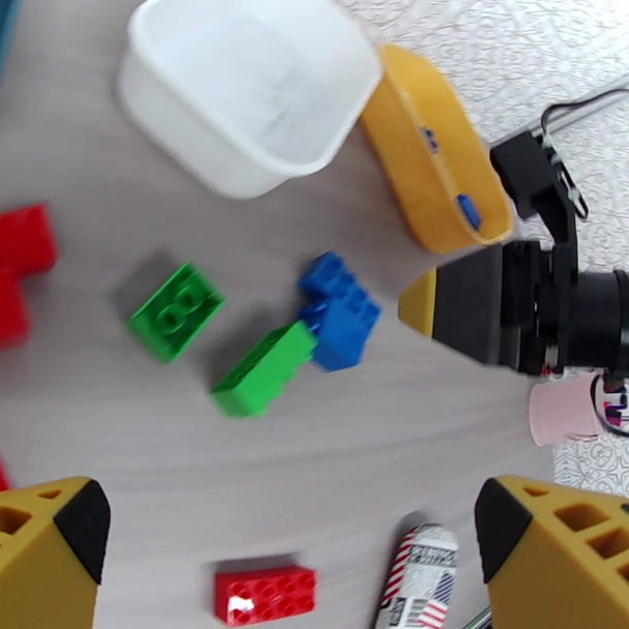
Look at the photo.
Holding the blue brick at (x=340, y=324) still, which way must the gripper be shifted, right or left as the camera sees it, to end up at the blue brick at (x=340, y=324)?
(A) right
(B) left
(A)
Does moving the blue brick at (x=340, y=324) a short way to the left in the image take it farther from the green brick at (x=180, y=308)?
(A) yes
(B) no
(B)
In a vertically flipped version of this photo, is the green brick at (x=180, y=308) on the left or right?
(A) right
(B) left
(B)
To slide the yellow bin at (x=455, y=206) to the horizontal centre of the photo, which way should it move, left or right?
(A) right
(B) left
(B)
